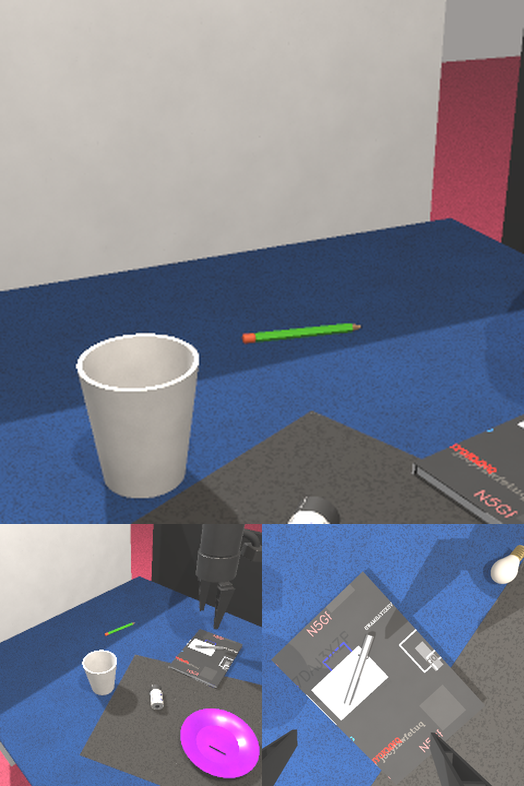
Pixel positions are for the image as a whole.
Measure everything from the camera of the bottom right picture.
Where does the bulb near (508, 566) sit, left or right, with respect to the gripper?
Right.
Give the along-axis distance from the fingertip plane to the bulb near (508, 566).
9.6 cm.
